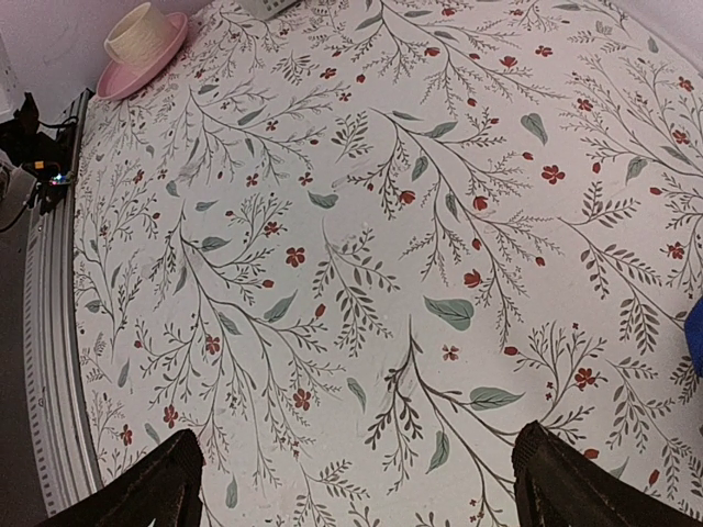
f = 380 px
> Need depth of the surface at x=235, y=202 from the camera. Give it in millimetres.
318 millimetres
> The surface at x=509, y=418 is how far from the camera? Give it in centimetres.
19.6 centimetres
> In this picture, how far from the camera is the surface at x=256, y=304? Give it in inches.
10.8 inches
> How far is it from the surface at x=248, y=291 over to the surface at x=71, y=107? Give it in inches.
27.0 inches
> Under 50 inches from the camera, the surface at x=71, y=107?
yes
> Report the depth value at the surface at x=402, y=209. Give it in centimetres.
26.6 centimetres
